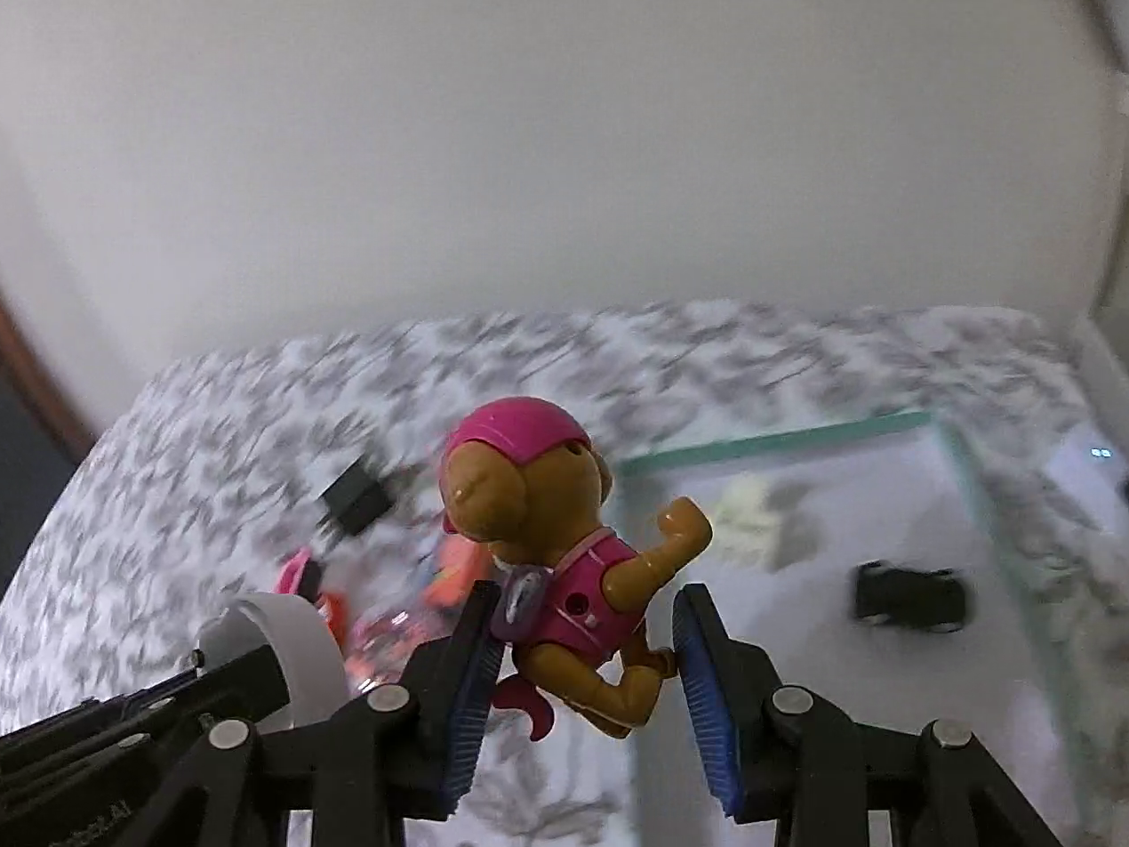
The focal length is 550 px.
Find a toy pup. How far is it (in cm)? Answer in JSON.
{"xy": [526, 485], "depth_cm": 11.2}
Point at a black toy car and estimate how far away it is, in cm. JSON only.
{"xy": [931, 601], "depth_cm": 25.0}
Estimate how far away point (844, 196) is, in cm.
42.5
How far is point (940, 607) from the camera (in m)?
0.247
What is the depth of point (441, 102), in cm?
44.0
